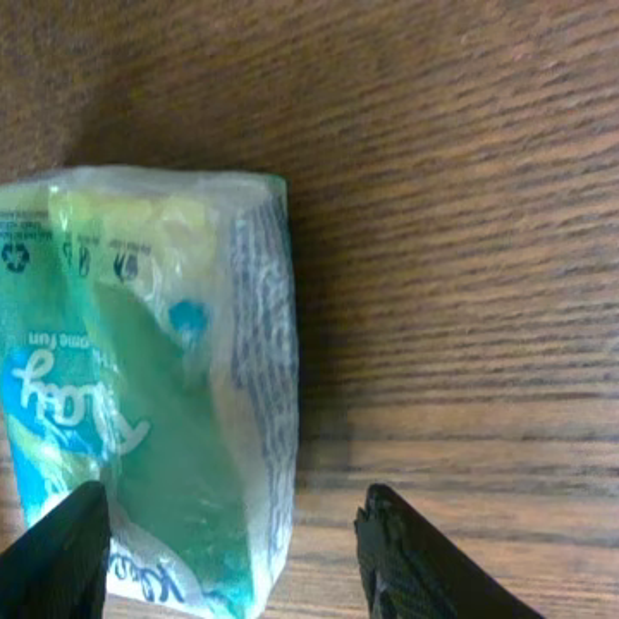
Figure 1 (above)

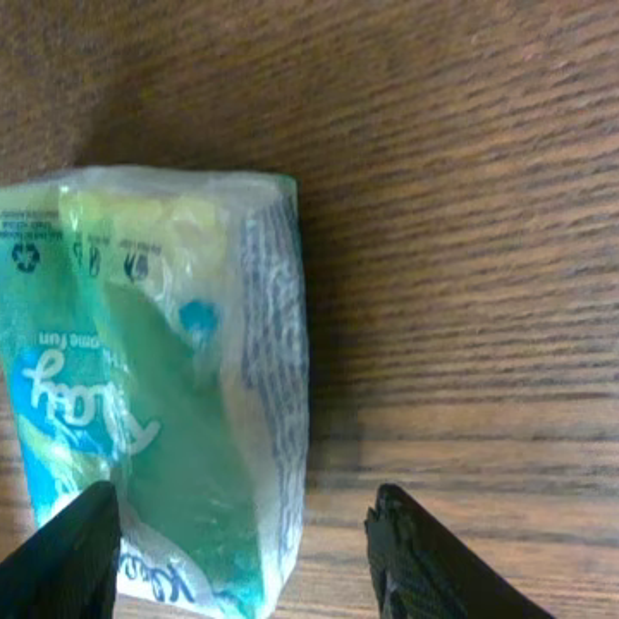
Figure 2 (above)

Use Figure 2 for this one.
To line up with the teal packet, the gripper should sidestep left.
